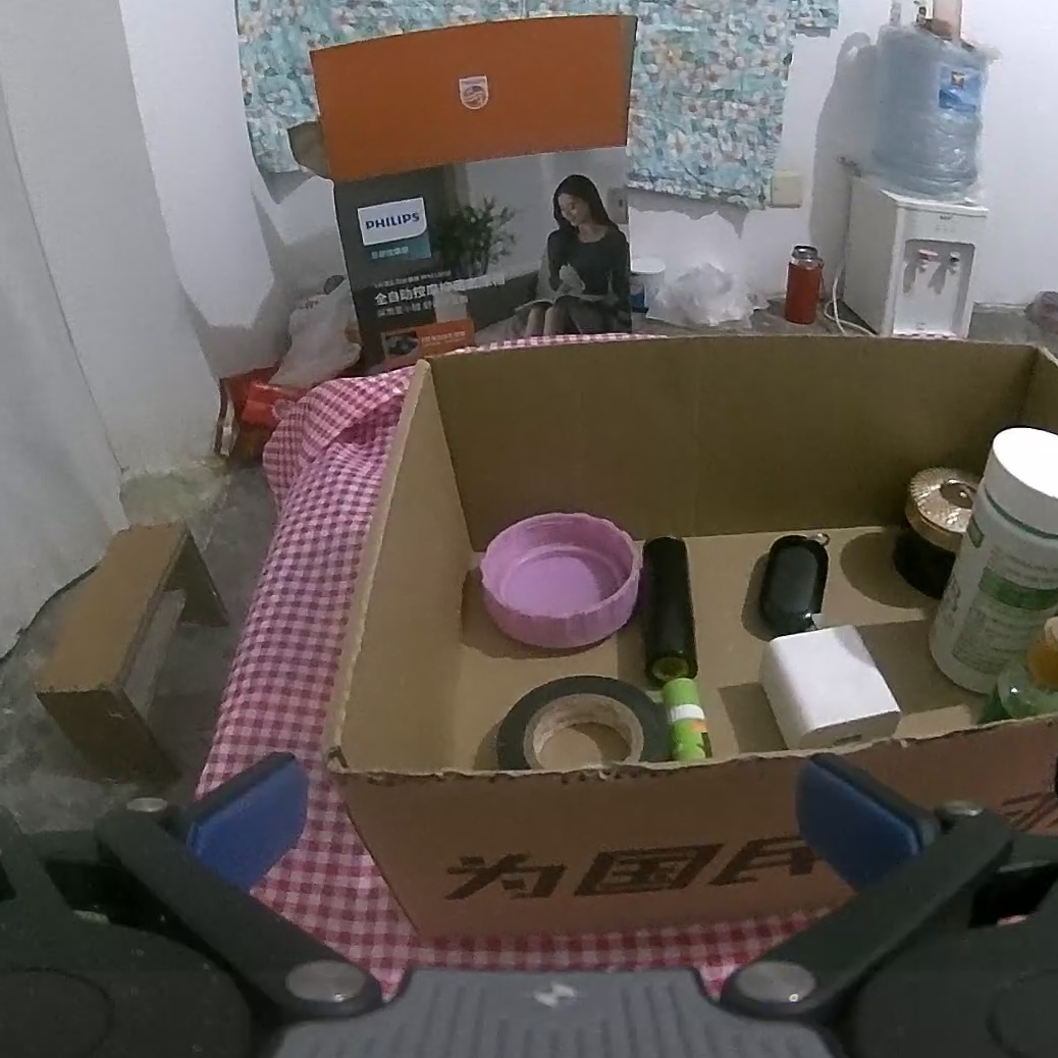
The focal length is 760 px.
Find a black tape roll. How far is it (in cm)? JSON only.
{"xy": [582, 698], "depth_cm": 30.5}
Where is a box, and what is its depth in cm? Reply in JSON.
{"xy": [729, 445], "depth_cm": 36.0}
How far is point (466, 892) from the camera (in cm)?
21.4
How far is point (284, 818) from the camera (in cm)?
11.8
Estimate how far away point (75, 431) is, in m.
1.146
